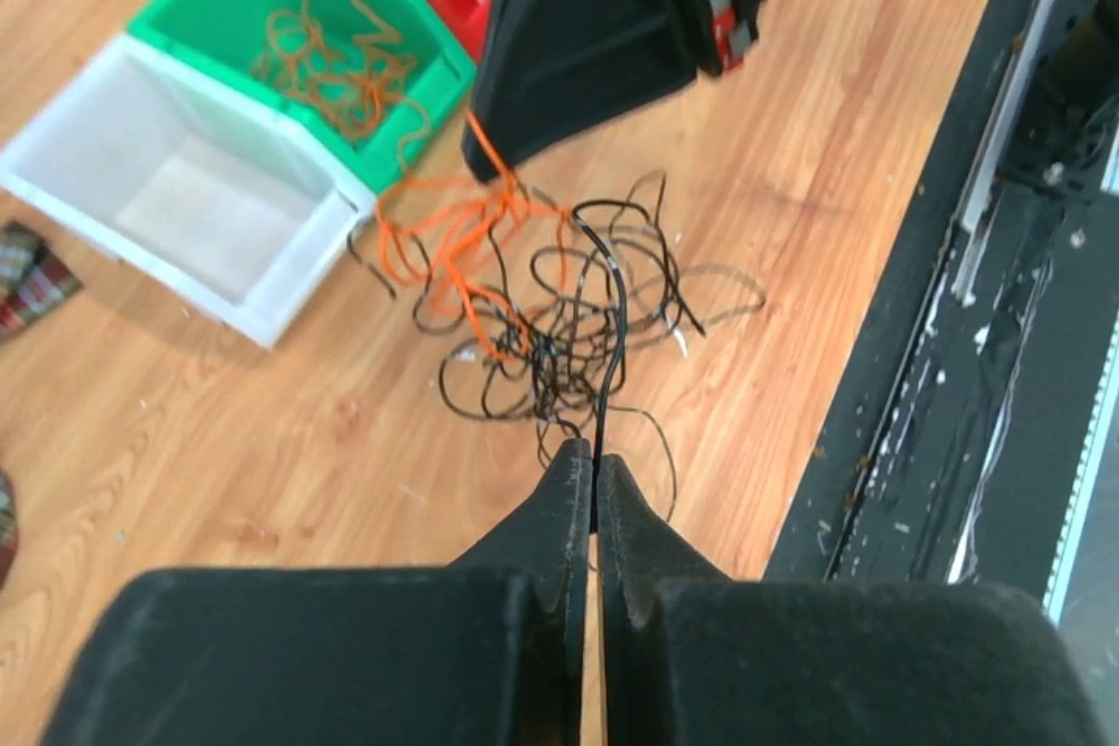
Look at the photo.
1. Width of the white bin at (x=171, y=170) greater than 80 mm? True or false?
true
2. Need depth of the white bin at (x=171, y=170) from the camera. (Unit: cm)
roughly 47.4 cm
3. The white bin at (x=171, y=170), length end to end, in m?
roughly 0.188 m
